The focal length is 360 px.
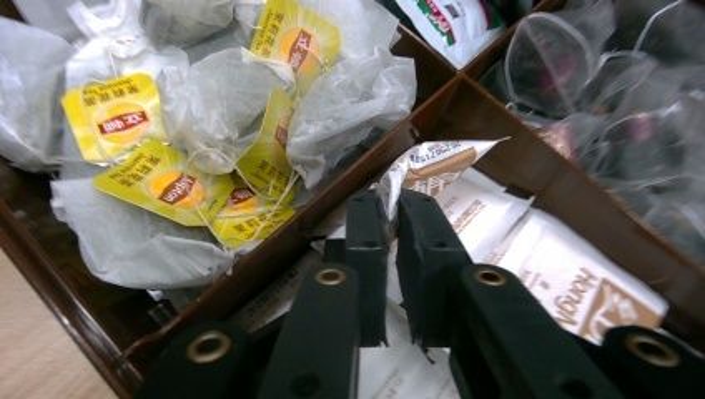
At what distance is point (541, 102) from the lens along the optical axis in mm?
146

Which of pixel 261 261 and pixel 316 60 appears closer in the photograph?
pixel 261 261

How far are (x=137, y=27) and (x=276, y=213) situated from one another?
0.089 meters

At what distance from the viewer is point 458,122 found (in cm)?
14.0

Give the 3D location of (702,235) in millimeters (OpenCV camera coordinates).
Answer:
(121, 12, 125)

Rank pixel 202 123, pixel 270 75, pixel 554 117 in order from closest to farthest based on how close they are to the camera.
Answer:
pixel 202 123
pixel 270 75
pixel 554 117

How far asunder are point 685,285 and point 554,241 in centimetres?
4.1

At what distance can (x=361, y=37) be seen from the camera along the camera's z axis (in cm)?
12.5

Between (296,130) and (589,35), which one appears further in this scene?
(589,35)

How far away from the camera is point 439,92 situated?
4.81 inches

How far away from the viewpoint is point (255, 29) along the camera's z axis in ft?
0.437

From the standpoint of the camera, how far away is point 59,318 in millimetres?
71

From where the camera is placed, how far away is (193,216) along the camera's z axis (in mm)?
102

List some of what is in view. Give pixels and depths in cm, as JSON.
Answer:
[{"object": "brown divider", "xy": [333, 200], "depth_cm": 11.0}]

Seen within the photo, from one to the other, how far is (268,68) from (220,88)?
0.081 feet

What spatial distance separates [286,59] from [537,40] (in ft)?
0.310

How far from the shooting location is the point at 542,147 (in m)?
0.123

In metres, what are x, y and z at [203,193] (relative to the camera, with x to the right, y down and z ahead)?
(-0.046, -0.002, 0.111)
